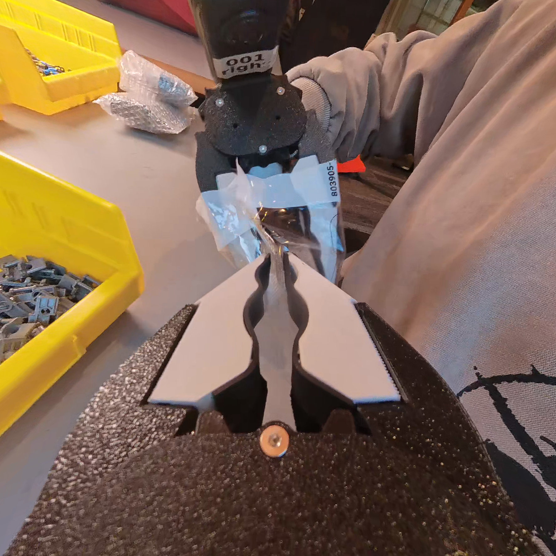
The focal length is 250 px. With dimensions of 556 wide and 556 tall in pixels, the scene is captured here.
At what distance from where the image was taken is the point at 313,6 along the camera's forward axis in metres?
1.004

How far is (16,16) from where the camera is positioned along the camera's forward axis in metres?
0.465

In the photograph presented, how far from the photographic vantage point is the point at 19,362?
14.1 cm

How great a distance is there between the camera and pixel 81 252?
0.649 feet

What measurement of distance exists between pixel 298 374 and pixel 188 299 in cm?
20.8

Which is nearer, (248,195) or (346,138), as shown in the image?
(248,195)

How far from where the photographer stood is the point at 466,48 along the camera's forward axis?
0.256 m

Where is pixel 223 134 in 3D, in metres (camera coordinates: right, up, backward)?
(-0.038, 0.100, -0.177)

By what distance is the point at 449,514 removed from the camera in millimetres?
42

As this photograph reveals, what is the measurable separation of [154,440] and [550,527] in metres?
0.203

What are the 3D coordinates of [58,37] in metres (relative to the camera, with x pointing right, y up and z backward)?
(-0.407, 0.444, -0.478)

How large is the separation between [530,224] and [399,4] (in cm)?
732.2

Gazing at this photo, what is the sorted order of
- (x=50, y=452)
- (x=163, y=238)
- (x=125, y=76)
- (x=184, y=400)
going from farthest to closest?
(x=125, y=76)
(x=163, y=238)
(x=50, y=452)
(x=184, y=400)

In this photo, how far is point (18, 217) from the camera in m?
0.196

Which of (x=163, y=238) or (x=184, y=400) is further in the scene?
(x=163, y=238)

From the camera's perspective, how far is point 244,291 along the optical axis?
0.103 m

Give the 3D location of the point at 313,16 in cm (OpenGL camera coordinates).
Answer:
(14.2, 103.5, -100.7)

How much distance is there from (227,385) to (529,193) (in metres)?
0.214

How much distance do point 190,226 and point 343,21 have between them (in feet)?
3.578

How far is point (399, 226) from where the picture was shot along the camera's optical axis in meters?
0.258

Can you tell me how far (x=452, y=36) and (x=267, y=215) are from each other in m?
0.298

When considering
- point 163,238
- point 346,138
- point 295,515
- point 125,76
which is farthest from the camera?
point 125,76

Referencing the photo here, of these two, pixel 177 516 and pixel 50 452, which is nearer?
pixel 177 516
